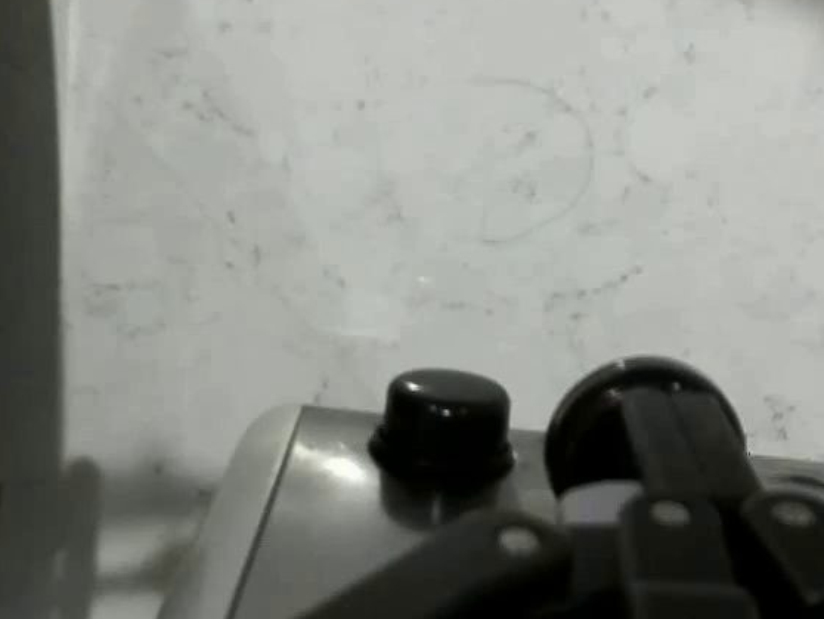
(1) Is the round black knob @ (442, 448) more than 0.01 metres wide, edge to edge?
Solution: yes
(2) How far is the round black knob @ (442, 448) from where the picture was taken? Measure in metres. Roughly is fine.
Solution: 0.21 metres or so.
